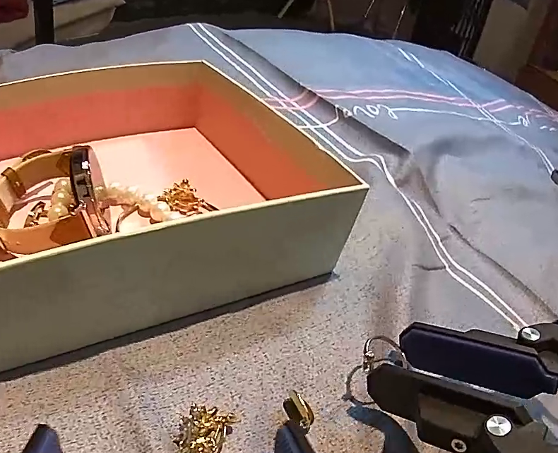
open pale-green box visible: Y
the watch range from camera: 17.5cm
